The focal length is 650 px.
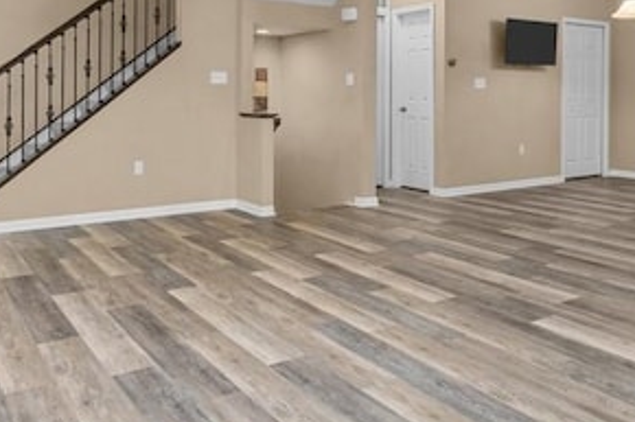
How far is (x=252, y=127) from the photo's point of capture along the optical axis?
629 cm

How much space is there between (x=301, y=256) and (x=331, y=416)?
227 cm

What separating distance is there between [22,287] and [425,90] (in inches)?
193

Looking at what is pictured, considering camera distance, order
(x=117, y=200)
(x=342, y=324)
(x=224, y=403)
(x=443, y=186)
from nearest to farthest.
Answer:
(x=224, y=403)
(x=342, y=324)
(x=117, y=200)
(x=443, y=186)

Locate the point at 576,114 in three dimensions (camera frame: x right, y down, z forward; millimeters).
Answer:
(3557, -1325, 8552)

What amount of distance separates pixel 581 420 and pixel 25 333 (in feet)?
8.20

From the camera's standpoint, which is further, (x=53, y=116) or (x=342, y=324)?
(x=53, y=116)

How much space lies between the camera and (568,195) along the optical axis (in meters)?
7.26

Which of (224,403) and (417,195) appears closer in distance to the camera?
(224,403)

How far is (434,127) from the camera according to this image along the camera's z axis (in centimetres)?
733

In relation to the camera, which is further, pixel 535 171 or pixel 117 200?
pixel 535 171

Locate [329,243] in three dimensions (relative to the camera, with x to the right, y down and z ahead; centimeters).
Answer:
(11, 23, 507)

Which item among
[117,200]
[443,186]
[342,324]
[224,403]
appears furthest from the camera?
[443,186]

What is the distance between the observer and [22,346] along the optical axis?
10.3 feet

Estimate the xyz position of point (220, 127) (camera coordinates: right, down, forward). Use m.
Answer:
(-0.95, -0.85, 6.43)

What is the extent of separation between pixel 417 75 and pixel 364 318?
4.77 metres

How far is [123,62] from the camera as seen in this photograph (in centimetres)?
653

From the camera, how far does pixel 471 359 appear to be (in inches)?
113

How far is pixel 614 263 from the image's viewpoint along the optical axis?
171 inches

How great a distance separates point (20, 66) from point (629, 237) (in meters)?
5.69

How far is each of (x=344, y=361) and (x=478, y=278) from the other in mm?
1481

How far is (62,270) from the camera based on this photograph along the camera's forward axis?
4.41 m

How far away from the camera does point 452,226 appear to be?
5652 mm
